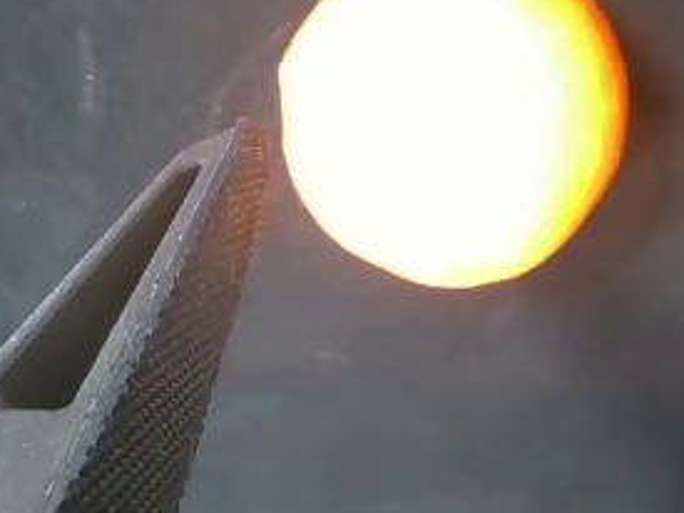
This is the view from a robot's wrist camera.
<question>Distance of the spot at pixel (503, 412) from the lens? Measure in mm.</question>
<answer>228 millimeters.</answer>
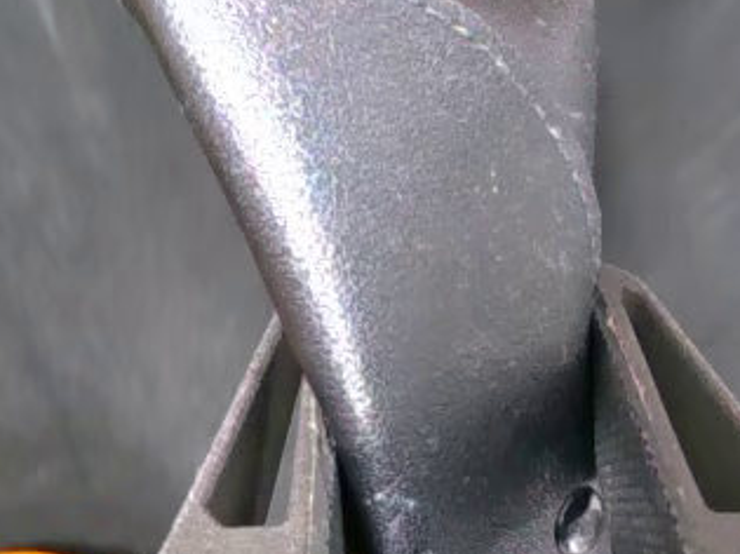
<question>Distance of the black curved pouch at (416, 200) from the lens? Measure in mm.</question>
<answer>113 millimeters.</answer>
